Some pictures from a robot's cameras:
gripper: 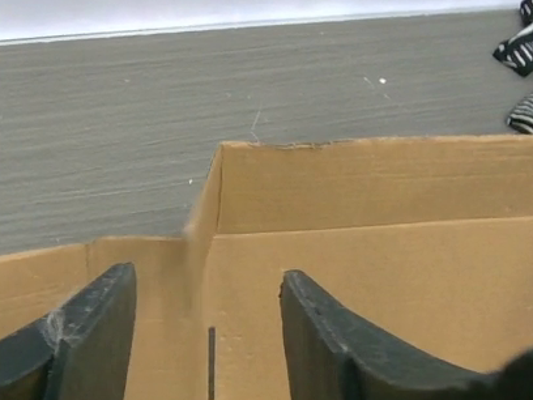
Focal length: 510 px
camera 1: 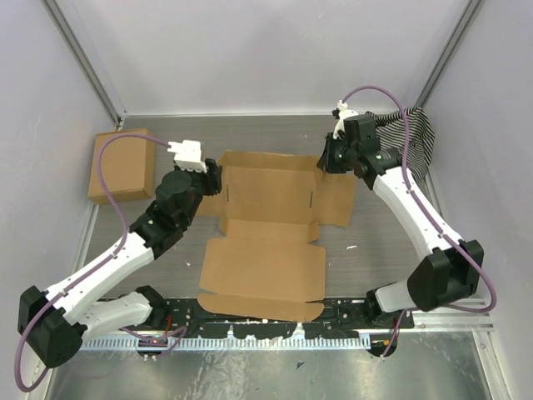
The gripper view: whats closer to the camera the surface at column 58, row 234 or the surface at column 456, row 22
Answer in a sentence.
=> I'd say the surface at column 58, row 234.
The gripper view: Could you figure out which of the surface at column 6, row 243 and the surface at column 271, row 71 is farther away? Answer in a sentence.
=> The surface at column 271, row 71 lies farther out.
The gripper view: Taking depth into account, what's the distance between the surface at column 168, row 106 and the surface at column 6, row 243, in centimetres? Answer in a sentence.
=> My estimate is 21 cm.
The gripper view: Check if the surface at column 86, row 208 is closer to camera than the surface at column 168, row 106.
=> yes
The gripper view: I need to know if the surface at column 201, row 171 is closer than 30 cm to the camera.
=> no
